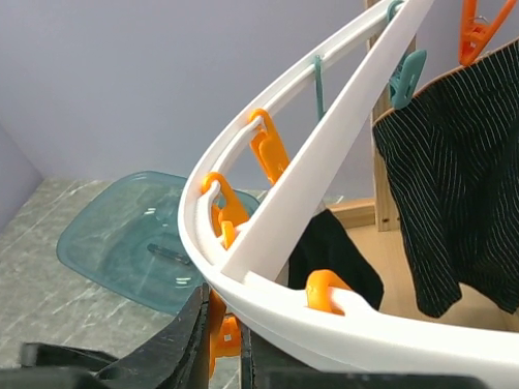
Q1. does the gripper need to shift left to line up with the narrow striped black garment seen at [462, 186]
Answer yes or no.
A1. No

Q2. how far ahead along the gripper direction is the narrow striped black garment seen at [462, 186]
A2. 7.4in

